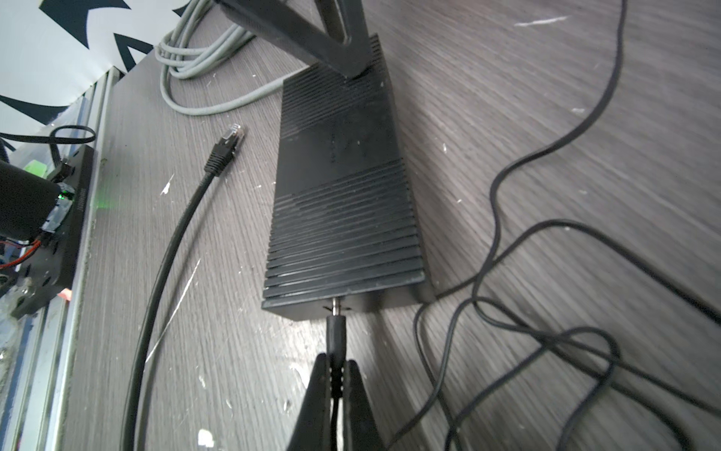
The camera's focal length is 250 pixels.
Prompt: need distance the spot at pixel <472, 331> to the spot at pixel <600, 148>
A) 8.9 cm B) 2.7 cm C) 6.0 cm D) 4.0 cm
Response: A)

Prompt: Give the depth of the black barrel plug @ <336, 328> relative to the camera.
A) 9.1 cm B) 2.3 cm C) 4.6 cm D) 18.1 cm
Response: A)

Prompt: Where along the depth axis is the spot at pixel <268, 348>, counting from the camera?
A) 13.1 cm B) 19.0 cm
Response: A)

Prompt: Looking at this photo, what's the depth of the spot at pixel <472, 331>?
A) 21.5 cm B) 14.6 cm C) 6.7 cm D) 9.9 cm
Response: D)

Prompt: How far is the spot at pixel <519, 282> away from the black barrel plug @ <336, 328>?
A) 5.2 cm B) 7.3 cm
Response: B)

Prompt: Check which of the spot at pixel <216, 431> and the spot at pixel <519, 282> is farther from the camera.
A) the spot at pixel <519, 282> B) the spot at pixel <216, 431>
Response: B)

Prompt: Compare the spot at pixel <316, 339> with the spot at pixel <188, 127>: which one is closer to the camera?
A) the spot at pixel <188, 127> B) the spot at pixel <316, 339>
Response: B)

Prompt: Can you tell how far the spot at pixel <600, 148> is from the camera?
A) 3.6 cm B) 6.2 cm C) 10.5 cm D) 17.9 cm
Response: C)

